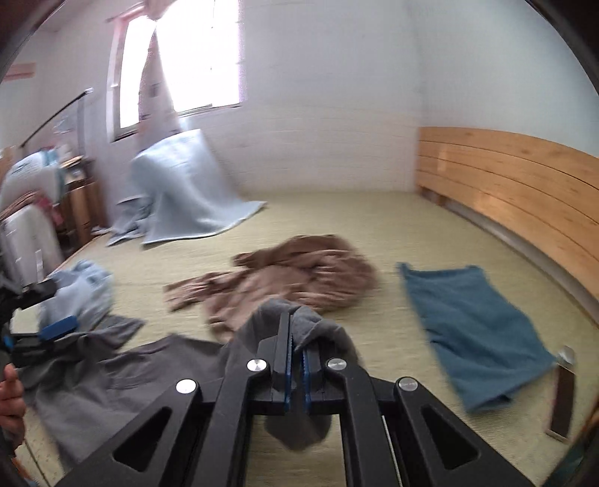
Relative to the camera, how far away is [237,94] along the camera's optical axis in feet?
3.457

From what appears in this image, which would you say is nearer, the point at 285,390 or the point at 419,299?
the point at 285,390

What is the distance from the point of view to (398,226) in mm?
800

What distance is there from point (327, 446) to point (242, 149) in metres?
1.357

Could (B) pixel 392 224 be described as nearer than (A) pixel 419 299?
No

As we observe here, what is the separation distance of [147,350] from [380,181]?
1.430 m

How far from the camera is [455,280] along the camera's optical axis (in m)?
0.428

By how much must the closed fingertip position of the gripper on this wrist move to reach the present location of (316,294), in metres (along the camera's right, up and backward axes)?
(0.038, -0.027, -0.292)

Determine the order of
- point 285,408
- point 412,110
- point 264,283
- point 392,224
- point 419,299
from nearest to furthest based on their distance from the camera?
1. point 285,408
2. point 419,299
3. point 264,283
4. point 392,224
5. point 412,110

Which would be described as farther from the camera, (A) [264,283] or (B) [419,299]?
(A) [264,283]

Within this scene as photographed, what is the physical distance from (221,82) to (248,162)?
1.936ft

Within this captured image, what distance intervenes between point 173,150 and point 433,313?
3.853 feet

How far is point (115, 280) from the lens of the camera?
53.9 cm

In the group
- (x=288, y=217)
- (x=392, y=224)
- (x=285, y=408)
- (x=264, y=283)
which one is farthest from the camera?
(x=288, y=217)

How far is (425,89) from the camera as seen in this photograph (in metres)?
1.000

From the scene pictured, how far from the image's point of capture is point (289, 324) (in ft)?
0.362

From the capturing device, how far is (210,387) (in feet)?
0.228

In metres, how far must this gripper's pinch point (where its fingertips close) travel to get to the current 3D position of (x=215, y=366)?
0.251

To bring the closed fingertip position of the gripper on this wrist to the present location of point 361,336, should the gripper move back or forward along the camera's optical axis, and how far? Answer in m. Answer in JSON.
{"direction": "forward", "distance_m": 0.234}

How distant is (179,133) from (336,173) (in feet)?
3.046

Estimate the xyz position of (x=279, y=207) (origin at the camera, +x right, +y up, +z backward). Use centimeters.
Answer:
(-7.8, 24.4, -105.8)

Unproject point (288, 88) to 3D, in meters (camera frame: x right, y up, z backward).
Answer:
(-0.041, 0.971, -1.046)

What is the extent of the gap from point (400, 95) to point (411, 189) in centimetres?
63.8

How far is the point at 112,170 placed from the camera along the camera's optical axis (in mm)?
1136

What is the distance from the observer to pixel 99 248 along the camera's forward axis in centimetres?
79.4

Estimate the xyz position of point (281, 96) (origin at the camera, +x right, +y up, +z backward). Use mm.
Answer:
(-81, 925, -1065)

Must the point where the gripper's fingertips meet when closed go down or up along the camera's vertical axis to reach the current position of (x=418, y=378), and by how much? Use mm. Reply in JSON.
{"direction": "down", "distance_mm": 140}
